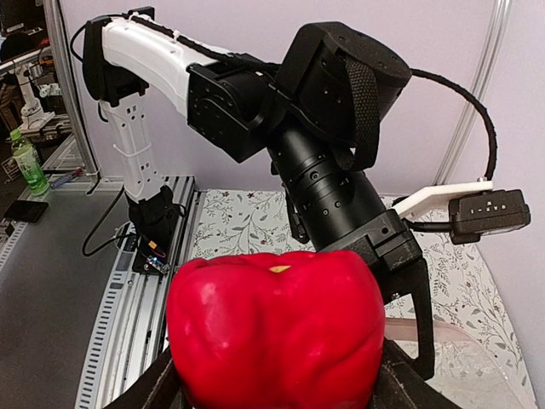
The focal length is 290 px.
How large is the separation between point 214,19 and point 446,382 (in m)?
0.822

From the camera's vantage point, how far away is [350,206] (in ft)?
0.566

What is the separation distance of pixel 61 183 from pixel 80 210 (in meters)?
0.170

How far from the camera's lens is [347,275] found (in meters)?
0.070

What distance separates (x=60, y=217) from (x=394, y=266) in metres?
0.795

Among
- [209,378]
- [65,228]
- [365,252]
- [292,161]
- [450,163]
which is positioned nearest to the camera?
[209,378]

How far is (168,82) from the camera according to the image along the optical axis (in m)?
0.233

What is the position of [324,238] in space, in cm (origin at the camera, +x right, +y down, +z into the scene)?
(3.1, 2.1, 17.5)

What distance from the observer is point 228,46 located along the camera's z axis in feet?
1.782

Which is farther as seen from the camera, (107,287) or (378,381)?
(107,287)

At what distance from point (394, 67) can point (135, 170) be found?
0.414 metres

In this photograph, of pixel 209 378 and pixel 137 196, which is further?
pixel 137 196

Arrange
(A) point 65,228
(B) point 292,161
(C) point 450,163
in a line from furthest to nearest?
(C) point 450,163, (A) point 65,228, (B) point 292,161

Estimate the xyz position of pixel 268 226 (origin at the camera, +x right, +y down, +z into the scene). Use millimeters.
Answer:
(-12, 52, 656)

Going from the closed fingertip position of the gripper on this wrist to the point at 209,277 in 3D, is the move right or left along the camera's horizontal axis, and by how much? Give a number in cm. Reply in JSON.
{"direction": "left", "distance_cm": 1.7}

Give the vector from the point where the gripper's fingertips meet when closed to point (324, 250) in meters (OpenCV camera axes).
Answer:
(0.027, -0.026, 0.064)

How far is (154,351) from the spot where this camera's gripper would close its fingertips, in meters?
0.434

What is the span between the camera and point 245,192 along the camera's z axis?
0.737 m

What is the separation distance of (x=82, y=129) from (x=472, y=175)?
1.041m

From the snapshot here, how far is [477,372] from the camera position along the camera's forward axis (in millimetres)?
389

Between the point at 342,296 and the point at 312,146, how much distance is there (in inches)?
5.50

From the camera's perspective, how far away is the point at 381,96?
148 mm

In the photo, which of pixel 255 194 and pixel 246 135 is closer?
pixel 246 135

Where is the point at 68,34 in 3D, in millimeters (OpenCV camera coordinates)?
(-476, -390, 476)

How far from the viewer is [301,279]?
7.0 centimetres

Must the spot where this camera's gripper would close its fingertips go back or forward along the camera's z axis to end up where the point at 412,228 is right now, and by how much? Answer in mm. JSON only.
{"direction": "forward", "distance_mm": 75}

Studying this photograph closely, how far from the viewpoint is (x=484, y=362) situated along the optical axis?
40.2cm
